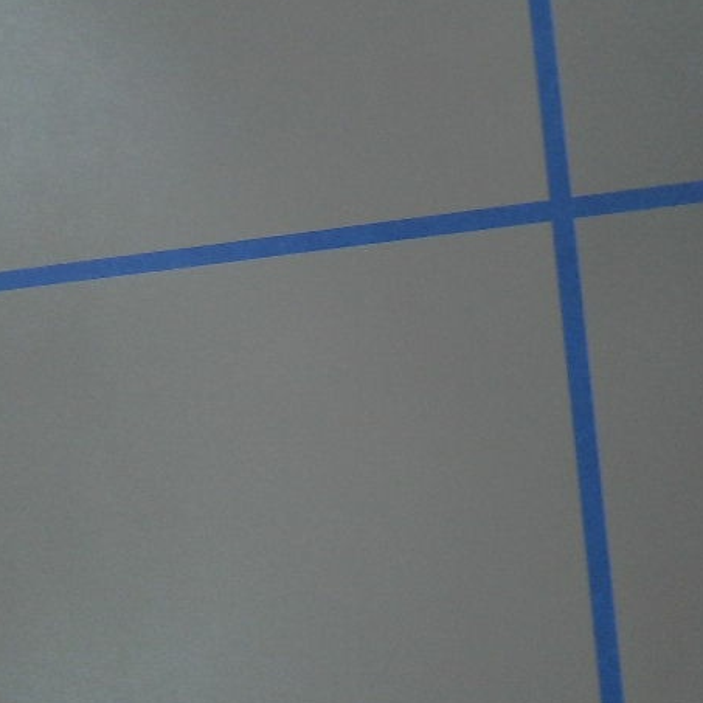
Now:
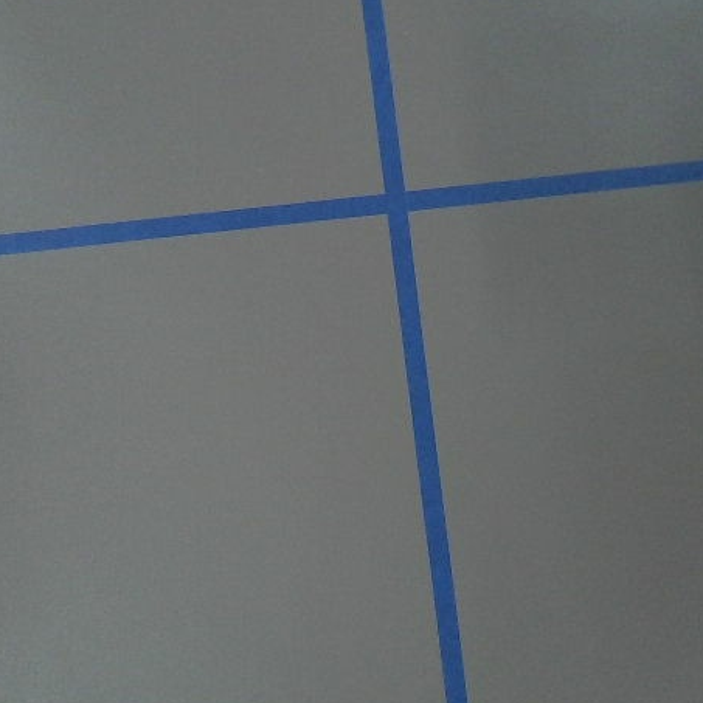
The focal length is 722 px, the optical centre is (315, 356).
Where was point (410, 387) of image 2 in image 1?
[575, 402]
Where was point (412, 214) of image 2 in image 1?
[578, 220]
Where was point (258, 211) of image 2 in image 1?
[416, 221]
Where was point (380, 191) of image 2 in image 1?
[545, 198]
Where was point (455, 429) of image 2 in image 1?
[624, 447]
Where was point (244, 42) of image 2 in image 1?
[403, 49]
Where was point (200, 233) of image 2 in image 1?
[358, 244]
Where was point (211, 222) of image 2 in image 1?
[369, 233]
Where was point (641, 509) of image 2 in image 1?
out of view
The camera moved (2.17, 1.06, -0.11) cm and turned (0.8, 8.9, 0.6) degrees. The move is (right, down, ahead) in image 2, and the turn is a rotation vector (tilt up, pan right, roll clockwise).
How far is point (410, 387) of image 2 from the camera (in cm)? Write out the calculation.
Match in image 1: (575, 402)
Lens distortion: small
Without the rotation = (575, 402) rotated by (-0.8, -8.9, -0.6) degrees = (455, 408)
Parallax in x = 455 - 410 = 45 px
Pixels from centre = 455 - 315 = 140 px
Depth = (focal length * move right - pixels from centre * move ahead) / parallax = (722 * 2.17 - 140 * (-0.11)) / 45 = (1566.74 - (-15.4)) / 45 = 1582.14 / 45 = 35.2 cm
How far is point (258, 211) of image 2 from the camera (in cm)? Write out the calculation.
Match in image 1: (416, 221)
Lens distortion: small
Without the rotation = (416, 221) rotated by (-0.8, -8.9, -0.6) degrees = (302, 232)
Parallax in x = 302 - 258 = 44 px
Pixels from centre = 302 - 315 = -13 px
Depth = (focal length * move right - pixels from centre * move ahead) / parallax = (722 * 2.17 - (-13) * (-0.11)) / 44 = (1566.74 - 1.43) / 44 = 1565.31 / 44 = 35.6 cm
